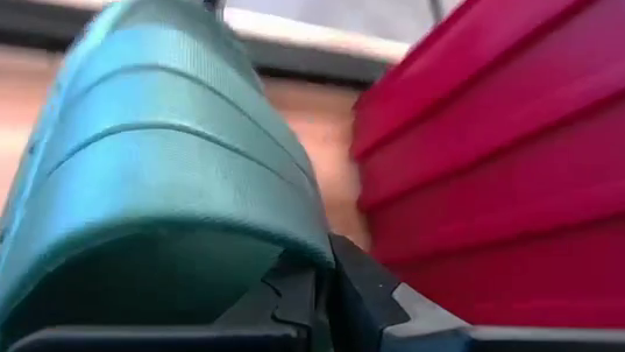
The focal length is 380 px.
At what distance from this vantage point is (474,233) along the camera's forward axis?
5.87 inches

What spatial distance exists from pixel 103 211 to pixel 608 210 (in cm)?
13.4

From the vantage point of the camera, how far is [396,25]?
0.910 ft

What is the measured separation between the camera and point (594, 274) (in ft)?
0.379

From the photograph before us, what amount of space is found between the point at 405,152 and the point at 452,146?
2.8 centimetres

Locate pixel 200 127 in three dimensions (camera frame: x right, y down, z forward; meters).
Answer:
(-0.029, -0.012, 0.096)

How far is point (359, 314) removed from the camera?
7.0 centimetres

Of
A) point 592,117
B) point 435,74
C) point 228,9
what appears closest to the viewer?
point 592,117

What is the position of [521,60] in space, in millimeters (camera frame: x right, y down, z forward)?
(74, -41, 139)

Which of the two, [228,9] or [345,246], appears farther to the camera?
[228,9]

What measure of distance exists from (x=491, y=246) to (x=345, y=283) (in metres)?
0.090

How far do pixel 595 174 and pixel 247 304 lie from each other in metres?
0.112

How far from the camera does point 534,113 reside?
0.132 m

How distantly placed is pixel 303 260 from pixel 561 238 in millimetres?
91

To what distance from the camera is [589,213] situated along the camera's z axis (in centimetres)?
11.6

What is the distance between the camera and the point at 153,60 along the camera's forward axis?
0.101 metres

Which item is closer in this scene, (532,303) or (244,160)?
(244,160)

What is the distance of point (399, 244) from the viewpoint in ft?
0.612

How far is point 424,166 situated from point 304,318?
0.418 ft

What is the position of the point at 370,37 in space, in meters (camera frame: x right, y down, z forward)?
(0.038, -0.091, 0.254)

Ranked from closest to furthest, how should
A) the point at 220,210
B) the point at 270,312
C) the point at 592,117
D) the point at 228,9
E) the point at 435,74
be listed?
the point at 270,312 < the point at 220,210 < the point at 592,117 < the point at 435,74 < the point at 228,9

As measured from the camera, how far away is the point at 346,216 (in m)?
0.209
